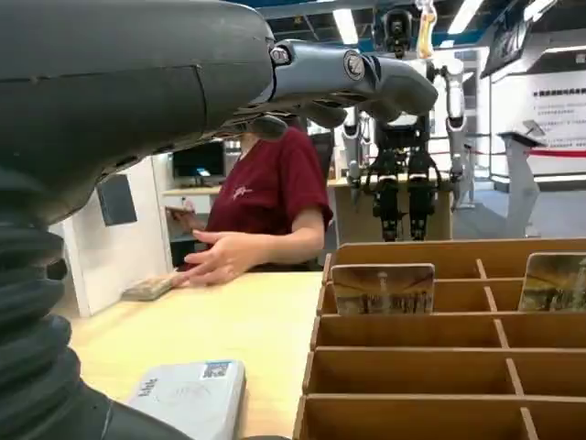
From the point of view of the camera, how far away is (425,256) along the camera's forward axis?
199 millimetres

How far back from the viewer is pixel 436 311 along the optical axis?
0.589 feet

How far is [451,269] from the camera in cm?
19.6

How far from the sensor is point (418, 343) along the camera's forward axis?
167 mm

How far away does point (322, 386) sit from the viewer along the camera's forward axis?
0.536ft

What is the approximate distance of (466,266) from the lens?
194 millimetres

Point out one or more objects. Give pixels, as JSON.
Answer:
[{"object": "sensor", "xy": [188, 396]}, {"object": "box", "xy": [489, 330]}]

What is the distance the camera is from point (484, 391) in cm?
14.5
